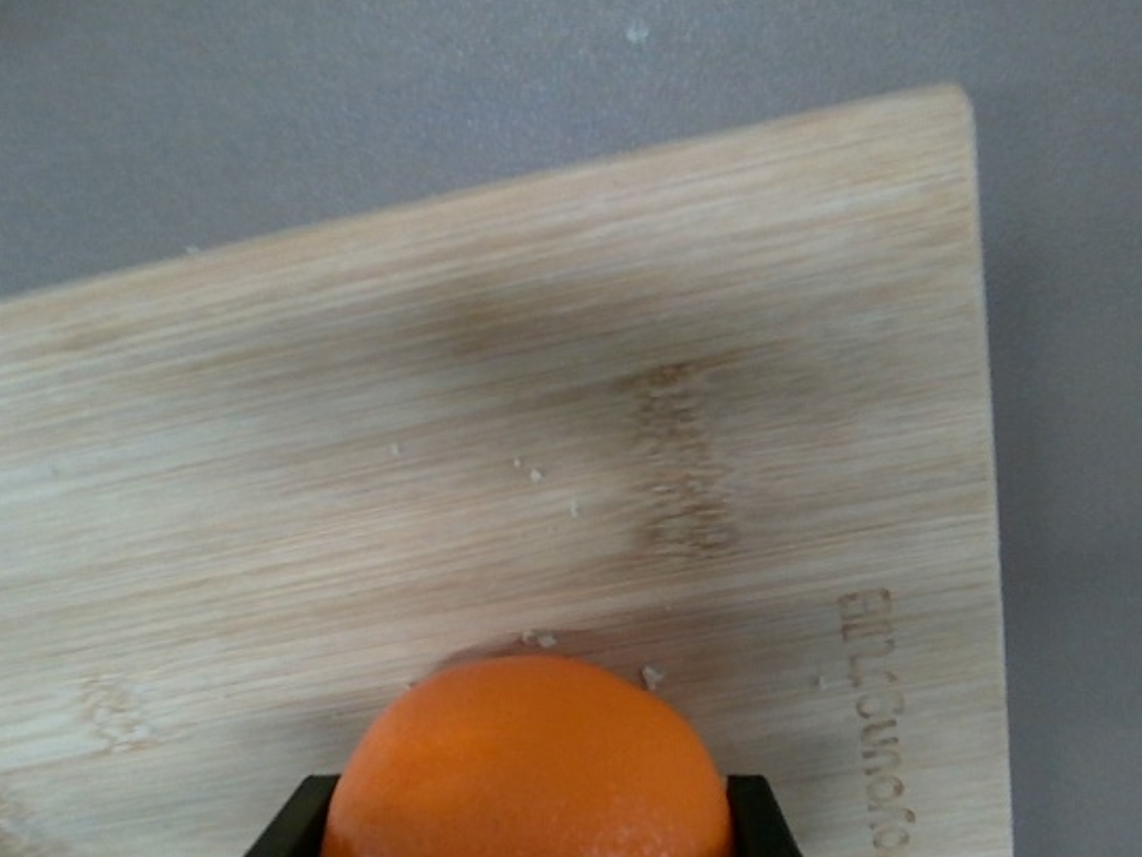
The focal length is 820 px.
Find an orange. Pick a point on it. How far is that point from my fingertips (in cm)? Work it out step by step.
Where the fingertips would meet: pixel (534, 806), depth ≈ 16.4 cm
Orange: pixel (530, 834), depth ≈ 11.7 cm
Ahead = object depth − fingertip depth = 11.7 − 16.4 = -4.7 cm
Right of the fingertips ≈ 0.2 cm
Down from the fingertips ≈ -1.4 cm
Straight-line distance = √(ahead² + right² + down²) = √((-4.7)² + 0.2² + (-1.4)²) = 4.9 cm
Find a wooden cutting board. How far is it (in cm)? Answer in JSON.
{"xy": [643, 414], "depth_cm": 14.4}
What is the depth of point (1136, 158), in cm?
14.0
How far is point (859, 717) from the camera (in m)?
0.164
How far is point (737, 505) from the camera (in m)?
0.149
